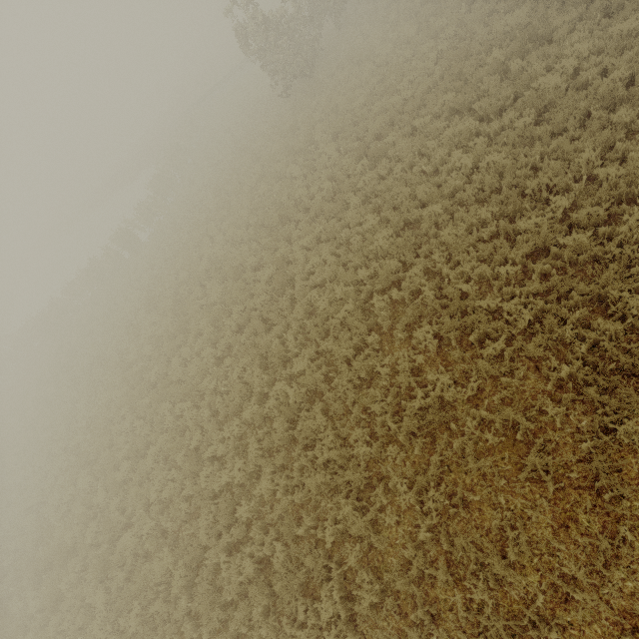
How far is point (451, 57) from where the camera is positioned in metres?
12.2

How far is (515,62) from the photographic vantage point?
9914 millimetres

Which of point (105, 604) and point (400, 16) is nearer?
point (105, 604)

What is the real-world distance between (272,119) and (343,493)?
849 inches

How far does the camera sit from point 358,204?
11.5 metres

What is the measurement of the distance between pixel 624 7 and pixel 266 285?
13.4m

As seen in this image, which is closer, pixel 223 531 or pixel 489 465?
pixel 489 465

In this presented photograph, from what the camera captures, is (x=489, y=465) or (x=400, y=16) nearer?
(x=489, y=465)

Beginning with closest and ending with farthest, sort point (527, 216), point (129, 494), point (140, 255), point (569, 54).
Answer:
point (527, 216) → point (569, 54) → point (129, 494) → point (140, 255)

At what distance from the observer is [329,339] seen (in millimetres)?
9430

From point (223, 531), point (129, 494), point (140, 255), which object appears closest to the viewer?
point (223, 531)

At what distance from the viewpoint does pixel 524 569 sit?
16.7ft

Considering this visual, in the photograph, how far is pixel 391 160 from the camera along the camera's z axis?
1205 cm

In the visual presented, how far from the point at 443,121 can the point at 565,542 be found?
12.1 meters

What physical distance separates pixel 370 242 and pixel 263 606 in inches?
391

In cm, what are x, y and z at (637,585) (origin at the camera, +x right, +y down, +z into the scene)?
(437, 366, 439)

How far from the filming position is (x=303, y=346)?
1016 cm

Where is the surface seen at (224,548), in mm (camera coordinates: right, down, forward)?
(-2427, 5833, 8133)

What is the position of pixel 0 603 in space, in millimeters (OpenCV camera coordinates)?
(-12714, 11322, 12734)

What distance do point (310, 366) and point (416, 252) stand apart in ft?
15.1

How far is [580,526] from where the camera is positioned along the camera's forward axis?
16.3 ft

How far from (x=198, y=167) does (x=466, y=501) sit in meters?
28.2

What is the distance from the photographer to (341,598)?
6.23m
